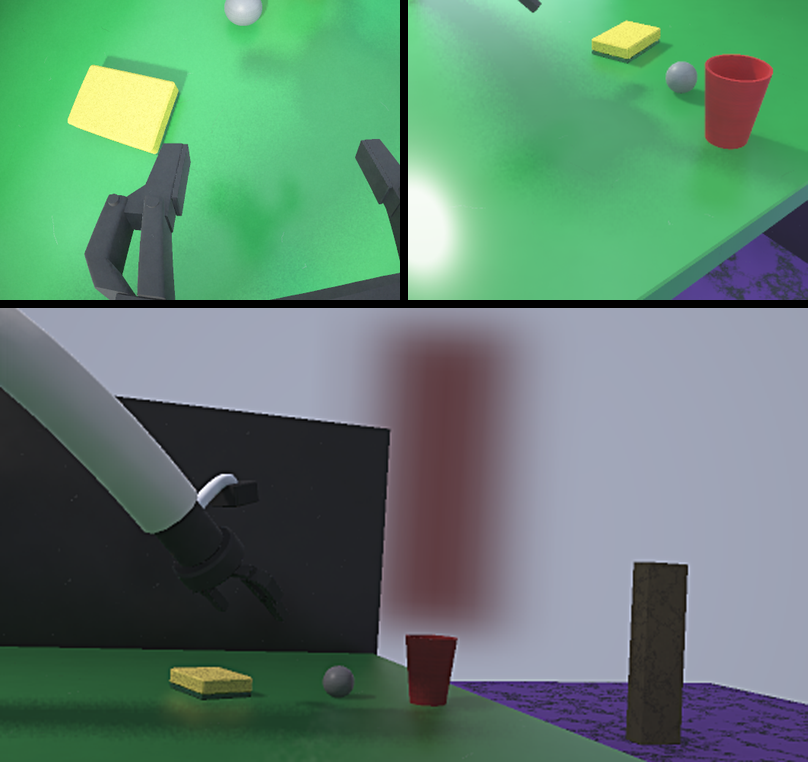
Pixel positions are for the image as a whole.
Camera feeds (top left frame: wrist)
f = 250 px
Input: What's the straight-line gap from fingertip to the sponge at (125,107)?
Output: 157 mm.
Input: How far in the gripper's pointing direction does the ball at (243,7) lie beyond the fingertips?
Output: 165 mm.
